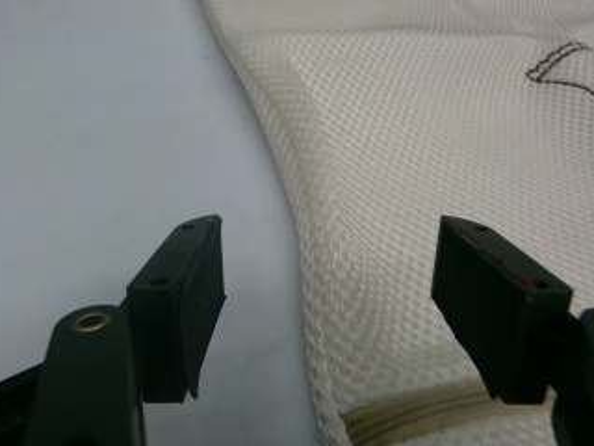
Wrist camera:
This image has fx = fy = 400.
Input: Which one is closer to the lens, point (x=490, y=160) or point (x=453, y=393), in this image?
Output: Point (x=453, y=393) is closest.
Input: need distance point (x=490, y=160) to point (x=175, y=166)
A rough figure will do.
Output: Estimated: 142 millimetres.
Input: Depth reading at point (x=0, y=290)? A rough figure will do.
Output: Maybe 124 millimetres.
Input: Next: point (x=507, y=339) or point (x=283, y=270), which is closer to the camera?
Output: That's point (x=507, y=339).
Input: Taking 100 millimetres as the threshold, is point (x=175, y=166) beyond it from the camera?
Output: Yes.
